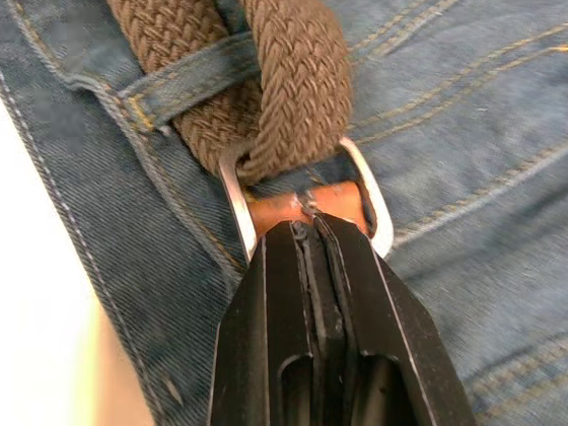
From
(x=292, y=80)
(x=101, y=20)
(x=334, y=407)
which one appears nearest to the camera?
(x=334, y=407)

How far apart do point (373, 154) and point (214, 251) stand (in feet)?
0.17

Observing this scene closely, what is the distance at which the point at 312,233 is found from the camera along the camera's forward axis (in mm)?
83

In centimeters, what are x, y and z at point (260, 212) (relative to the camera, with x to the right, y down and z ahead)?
(-0.6, 0.0, 9.6)

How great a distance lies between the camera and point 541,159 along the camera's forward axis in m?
0.11

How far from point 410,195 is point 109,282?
0.08 m

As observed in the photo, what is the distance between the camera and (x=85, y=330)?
0.10 metres

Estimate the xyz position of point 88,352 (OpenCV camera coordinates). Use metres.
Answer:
(-0.047, 0.033, 0.094)

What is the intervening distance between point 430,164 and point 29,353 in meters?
0.11

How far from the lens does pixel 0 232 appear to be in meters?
0.10

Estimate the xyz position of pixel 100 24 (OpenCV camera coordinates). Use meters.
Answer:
(-0.053, -0.055, 0.114)

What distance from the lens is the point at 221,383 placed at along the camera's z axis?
5.5 cm

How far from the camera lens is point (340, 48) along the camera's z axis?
95 mm

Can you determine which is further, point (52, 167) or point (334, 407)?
point (52, 167)

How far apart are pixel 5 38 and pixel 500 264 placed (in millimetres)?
152

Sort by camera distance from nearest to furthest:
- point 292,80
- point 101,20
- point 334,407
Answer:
point 334,407 < point 292,80 < point 101,20

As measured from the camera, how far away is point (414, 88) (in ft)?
0.40

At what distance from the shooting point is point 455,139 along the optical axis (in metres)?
0.12

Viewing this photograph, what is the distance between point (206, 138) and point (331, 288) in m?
0.06

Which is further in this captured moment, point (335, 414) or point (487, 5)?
point (487, 5)

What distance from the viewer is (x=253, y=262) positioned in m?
0.07

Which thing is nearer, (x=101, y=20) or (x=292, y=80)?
(x=292, y=80)
